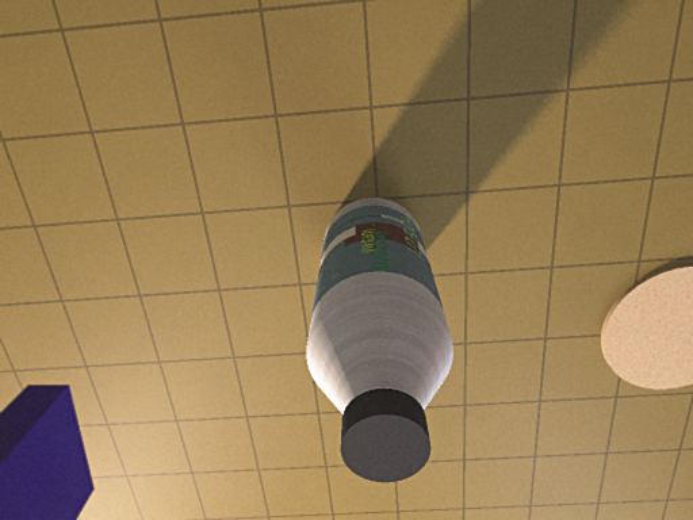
Q1. the depth at the bottle near 379,337? (Unit: inches) Leave out the unit.
A1. 7.5

Q2. What's the distance from my viewpoint to the spot at pixel 348,351? (Unit: inches) Leave out the unit.
A2. 7.5

Q3. Estimate depth: the coaster near 653,331. (Unit: inches) Leave out the unit.
A3. 13.5

Q4. whether the spot at pixel 479,431 is farther from the viewer than the spot at pixel 272,264
(yes/no)
A4. yes

Q5. How far away does the spot at pixel 596,114 sit from the point where this was shot? (Unit: inches) Leave out the unit.
A5. 11.4

